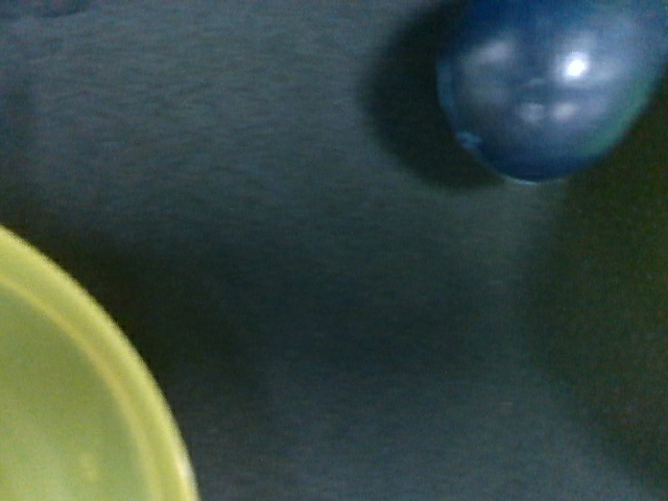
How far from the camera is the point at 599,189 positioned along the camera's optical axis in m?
0.155

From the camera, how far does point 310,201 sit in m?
0.156

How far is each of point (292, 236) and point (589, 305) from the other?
74mm

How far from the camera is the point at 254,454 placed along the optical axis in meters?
0.157

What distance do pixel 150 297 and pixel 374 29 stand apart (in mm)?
86

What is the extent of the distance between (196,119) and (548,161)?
84mm

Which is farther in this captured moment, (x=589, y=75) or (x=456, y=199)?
(x=456, y=199)

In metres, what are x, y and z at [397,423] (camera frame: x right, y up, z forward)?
(0.015, -0.042, 0.156)

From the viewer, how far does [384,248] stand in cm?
15.6

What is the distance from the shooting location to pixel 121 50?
158mm

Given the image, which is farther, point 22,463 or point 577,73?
point 22,463

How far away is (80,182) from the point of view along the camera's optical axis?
0.518 ft

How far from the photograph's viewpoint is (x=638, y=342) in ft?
0.509

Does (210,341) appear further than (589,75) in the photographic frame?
Yes

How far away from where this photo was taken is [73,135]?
15.8 cm

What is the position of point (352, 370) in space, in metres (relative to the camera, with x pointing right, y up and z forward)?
(0.004, -0.029, 0.157)

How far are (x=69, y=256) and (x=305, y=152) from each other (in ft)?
0.209

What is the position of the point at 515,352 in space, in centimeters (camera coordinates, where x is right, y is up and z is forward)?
(4.4, -2.5, 15.6)

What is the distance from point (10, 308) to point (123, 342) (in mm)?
33

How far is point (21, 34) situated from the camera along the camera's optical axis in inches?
6.22

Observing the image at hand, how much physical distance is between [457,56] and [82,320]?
3.91 inches
